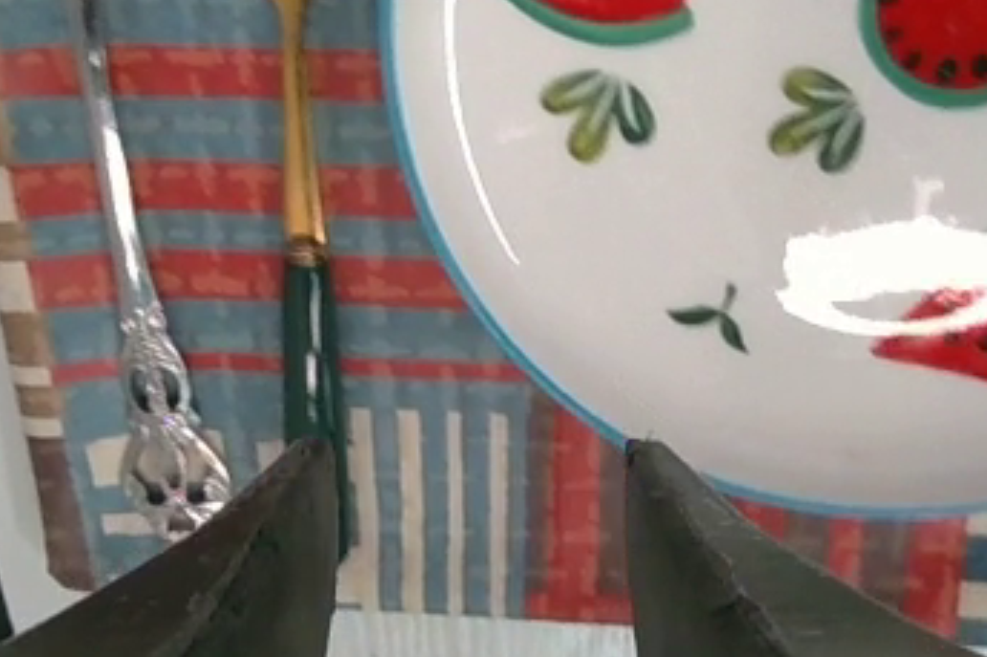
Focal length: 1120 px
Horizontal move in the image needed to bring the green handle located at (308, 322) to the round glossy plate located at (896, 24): right.
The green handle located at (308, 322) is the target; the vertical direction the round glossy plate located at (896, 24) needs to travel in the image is down.
